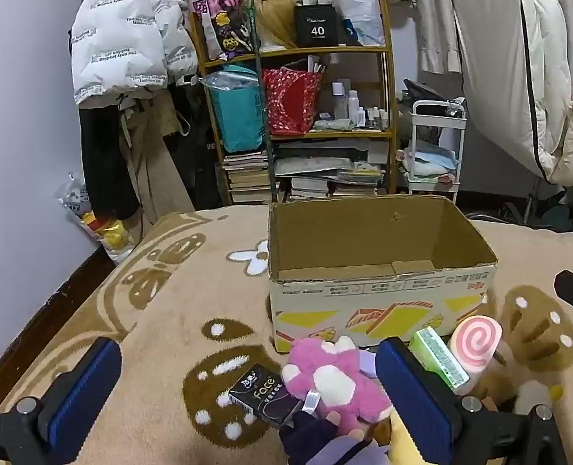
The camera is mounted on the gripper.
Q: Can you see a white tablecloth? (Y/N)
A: N.
Q: Give a pixel on a pink plush, and its distance along the optical axis in cm.
A: 334,386, 24.3 centimetres
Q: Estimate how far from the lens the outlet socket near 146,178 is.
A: No outlet socket visible.
